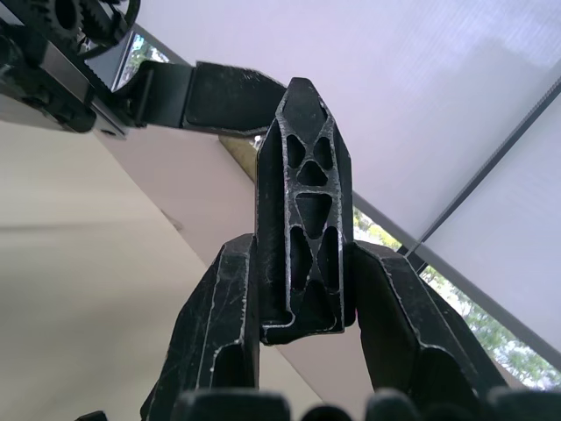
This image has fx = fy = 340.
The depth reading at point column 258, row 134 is 13 centimetres.
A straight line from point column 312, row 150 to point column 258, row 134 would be 4 centimetres long.
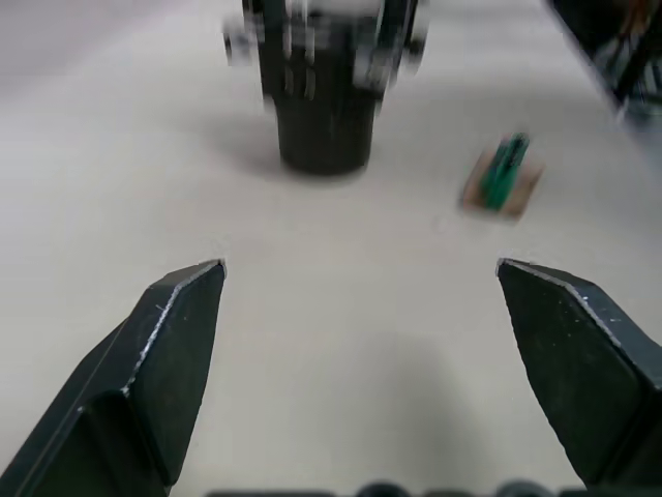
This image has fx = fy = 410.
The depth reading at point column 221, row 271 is 10 centimetres.
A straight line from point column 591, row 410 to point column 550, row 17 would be 44 centimetres long.
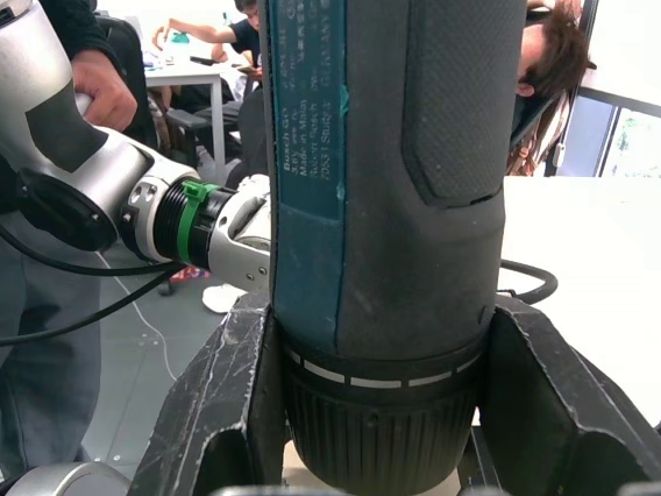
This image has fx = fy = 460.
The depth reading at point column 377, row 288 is 6 centimetres.
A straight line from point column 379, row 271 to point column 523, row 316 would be 3 centimetres long.
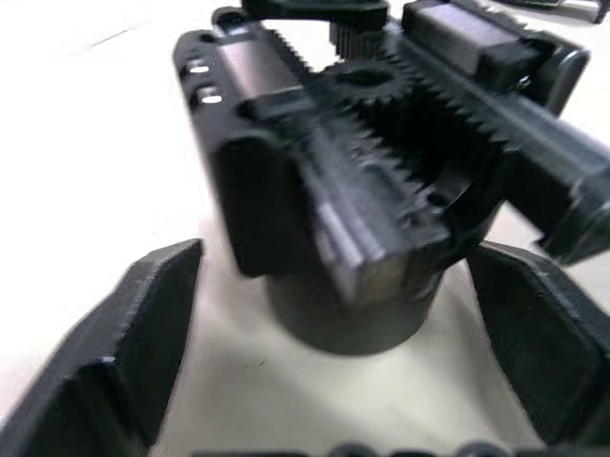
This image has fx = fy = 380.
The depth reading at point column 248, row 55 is 7 centimetres.
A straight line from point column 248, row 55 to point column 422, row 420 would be 9 centimetres long.
